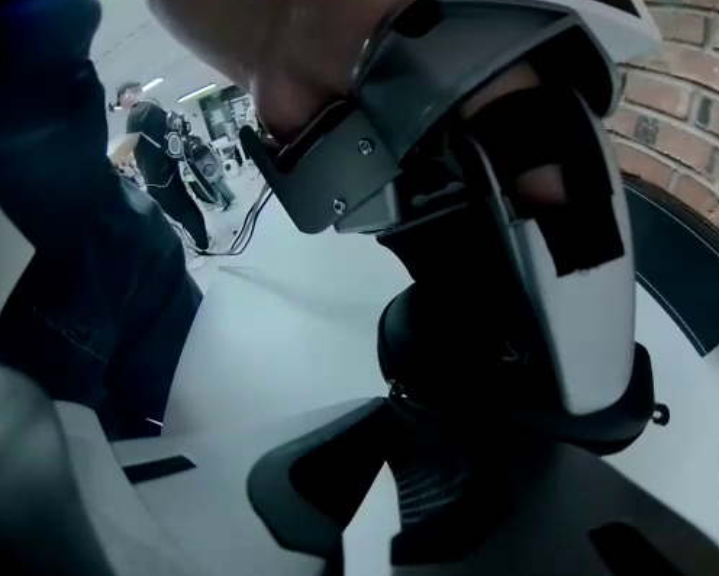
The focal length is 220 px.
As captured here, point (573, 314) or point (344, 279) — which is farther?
point (344, 279)

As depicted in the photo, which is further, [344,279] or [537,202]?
[344,279]

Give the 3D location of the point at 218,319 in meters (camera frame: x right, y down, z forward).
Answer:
(-0.148, 0.032, 0.212)

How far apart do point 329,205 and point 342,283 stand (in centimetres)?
12.3

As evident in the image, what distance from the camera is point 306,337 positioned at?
176mm

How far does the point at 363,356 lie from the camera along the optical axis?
0.508ft

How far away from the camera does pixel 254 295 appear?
229mm

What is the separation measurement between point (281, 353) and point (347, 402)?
69mm

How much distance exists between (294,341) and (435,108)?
0.572 feet

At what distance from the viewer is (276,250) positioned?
0.290 meters

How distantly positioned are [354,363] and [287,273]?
5.52 inches

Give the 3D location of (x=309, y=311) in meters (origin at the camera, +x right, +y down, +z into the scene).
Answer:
(-0.045, 0.021, 0.197)

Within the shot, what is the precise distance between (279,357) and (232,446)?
72mm

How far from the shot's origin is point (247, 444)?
0.121m

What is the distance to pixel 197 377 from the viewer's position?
16.5 cm

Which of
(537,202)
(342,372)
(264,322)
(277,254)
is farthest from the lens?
(277,254)

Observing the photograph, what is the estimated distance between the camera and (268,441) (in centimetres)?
12.1

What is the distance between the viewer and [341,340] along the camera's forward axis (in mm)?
168

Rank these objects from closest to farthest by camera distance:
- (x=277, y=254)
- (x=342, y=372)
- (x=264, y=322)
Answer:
(x=342, y=372) → (x=264, y=322) → (x=277, y=254)

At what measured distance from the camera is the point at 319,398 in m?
0.137

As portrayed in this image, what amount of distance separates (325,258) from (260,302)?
0.086m

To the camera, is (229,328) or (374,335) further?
(229,328)

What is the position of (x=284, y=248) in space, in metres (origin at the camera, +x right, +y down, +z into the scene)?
(-0.100, -0.052, 0.288)
